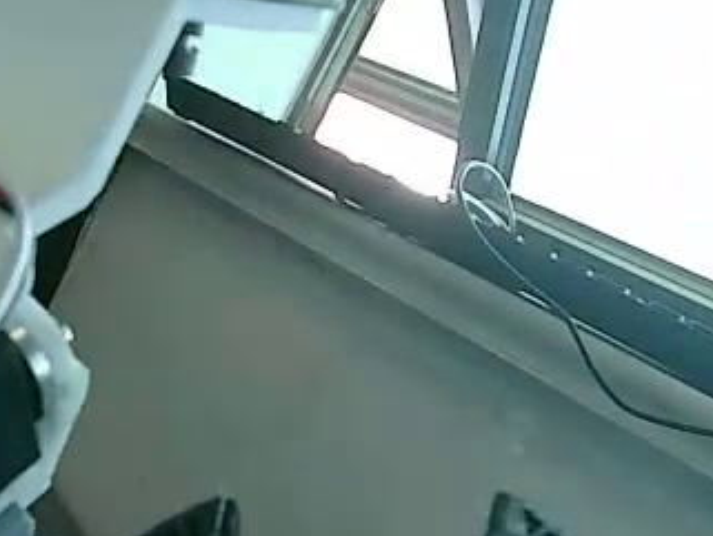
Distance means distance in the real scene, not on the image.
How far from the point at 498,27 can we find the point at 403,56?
0.271 meters

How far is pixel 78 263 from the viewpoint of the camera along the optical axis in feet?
2.226

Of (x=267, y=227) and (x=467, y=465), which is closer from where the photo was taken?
(x=467, y=465)

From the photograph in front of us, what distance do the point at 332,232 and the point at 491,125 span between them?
40.8 cm

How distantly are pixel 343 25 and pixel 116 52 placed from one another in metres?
0.661

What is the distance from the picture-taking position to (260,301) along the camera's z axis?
0.582 m

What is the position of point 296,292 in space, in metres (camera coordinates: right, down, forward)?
(-0.034, 0.014, 0.569)

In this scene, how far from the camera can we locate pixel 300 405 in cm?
55.4

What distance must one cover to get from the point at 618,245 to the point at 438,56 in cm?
35.6

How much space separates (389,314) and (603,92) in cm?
41.8

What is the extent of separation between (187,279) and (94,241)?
9.4 centimetres

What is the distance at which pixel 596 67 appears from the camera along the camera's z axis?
86.3cm

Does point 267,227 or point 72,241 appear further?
point 72,241

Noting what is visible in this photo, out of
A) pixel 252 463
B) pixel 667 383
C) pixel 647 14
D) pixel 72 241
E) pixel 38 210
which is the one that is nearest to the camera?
pixel 38 210

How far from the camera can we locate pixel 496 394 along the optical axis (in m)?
0.489

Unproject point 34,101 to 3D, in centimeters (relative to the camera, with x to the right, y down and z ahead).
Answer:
(-4.7, -2.4, 14.8)

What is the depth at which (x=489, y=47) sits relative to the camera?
0.908m

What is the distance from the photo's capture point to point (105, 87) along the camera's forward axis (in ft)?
0.483

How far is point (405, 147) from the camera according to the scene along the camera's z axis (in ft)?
3.812

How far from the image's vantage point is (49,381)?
0.445 ft

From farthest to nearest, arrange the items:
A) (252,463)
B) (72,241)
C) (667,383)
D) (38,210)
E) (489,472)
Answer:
(72,241) > (252,463) > (489,472) > (667,383) > (38,210)

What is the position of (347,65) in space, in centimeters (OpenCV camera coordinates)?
(-0.7, -16.1, 81.4)

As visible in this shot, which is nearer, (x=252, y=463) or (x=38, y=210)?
(x=38, y=210)
